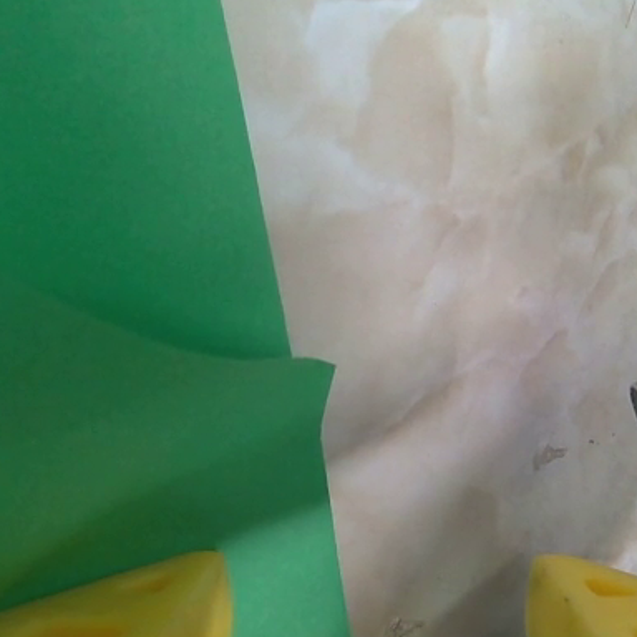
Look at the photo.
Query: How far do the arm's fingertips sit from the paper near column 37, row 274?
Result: about 6.1 centimetres
